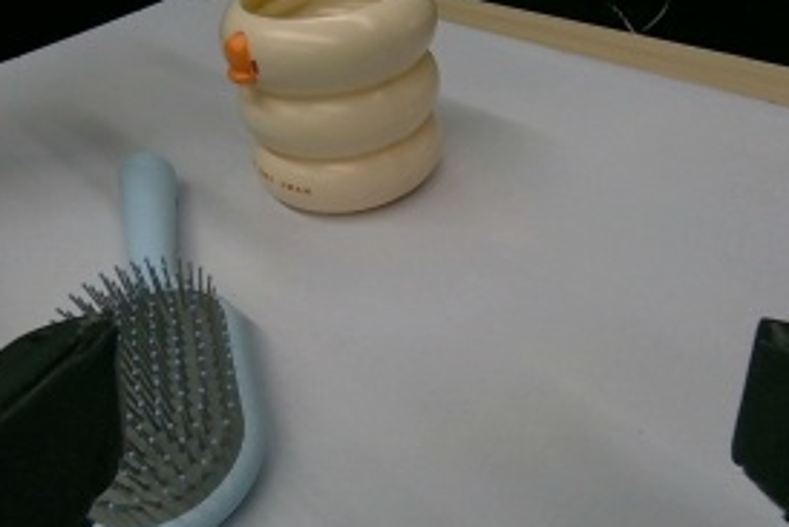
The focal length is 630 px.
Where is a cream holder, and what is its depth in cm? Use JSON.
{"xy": [329, 27], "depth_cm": 26.0}
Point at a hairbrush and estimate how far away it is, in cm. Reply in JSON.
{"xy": [188, 390], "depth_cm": 21.5}
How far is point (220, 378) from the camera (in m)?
0.223
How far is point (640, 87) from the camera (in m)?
0.384
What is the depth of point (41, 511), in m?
0.068
